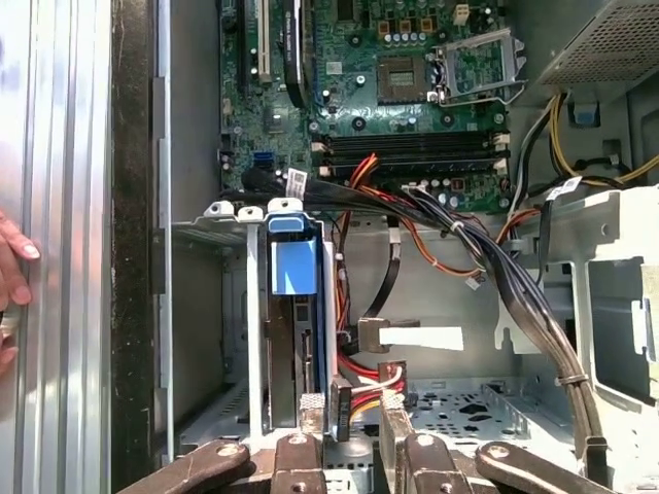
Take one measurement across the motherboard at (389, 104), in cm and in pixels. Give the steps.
Actual size ≈ 24.2 cm
Opposite edges: (221, 102), (504, 106)
Size in pixels = √((504 − 221)² + (106 − 102)²) = 283 px
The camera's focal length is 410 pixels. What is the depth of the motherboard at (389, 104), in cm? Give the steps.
Depth = focal length × actual size / size in pixels = 410 × 24.2 / 283 = 35.1 cm
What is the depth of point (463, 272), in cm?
33.2
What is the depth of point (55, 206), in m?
0.378
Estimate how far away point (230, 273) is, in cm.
36.1
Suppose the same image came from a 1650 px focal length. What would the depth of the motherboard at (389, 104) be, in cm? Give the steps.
Depth = focal length × actual size / size in pixels = 1650 × 24.2 / 283 = 141.1 cm
